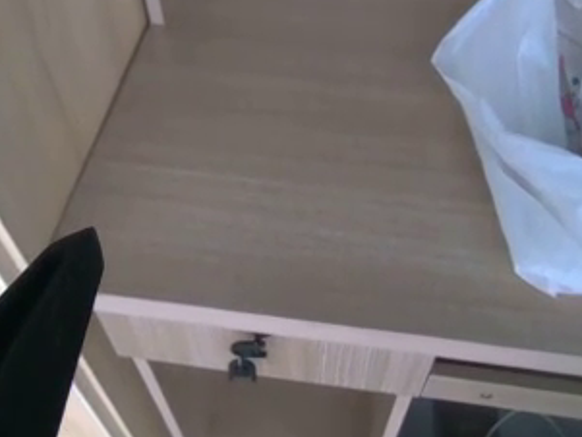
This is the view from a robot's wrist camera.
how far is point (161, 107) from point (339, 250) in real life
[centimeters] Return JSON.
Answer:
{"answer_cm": 22.2}
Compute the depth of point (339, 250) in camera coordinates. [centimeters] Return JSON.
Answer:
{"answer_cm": 50.2}
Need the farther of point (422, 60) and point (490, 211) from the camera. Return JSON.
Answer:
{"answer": "point (422, 60)"}
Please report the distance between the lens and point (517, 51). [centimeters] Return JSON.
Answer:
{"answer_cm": 57.7}
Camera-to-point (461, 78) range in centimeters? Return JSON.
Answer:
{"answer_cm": 53.7}
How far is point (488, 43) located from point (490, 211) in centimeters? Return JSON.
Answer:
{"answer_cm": 14.7}
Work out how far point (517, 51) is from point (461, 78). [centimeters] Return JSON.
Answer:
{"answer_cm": 7.7}
